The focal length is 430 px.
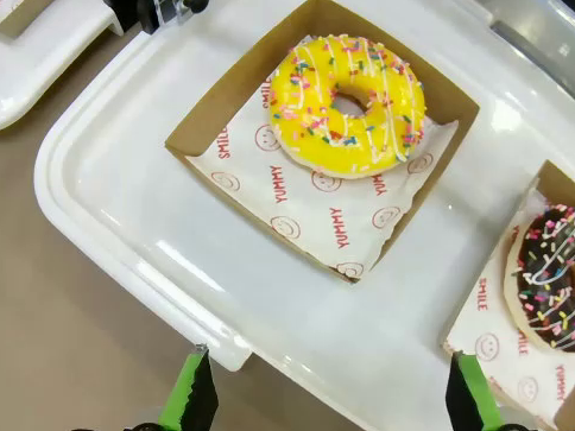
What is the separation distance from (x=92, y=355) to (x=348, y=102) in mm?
220

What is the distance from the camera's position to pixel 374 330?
23.8cm

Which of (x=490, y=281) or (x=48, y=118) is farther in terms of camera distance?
(x=48, y=118)

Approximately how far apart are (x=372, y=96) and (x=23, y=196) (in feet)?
0.767

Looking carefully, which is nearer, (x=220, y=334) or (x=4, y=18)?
(x=220, y=334)

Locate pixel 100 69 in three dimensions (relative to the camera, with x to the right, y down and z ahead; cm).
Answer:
(-13.3, -10.4, 27.4)

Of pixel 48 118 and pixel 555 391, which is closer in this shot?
pixel 555 391

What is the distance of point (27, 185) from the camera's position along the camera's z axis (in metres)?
0.254

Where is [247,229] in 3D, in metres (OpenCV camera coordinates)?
(-0.023, 0.008, 0.247)

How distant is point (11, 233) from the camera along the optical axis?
0.247 m

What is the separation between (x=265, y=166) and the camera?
254 mm

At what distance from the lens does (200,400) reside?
0.125 metres

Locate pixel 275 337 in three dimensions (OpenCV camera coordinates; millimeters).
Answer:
(-7, 67, 232)

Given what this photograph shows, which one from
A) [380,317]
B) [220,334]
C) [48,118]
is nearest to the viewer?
[220,334]

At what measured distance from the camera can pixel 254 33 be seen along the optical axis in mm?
279

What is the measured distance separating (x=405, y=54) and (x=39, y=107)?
9.89 inches

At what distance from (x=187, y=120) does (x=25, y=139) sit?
0.131 m

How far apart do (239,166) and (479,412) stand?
0.629ft

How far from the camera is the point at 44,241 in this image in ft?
0.811

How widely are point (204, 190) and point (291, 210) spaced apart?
5.2cm

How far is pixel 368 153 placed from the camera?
0.232m

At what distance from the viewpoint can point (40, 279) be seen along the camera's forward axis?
0.242 metres

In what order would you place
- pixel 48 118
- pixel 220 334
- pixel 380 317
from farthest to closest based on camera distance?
pixel 48 118, pixel 380 317, pixel 220 334
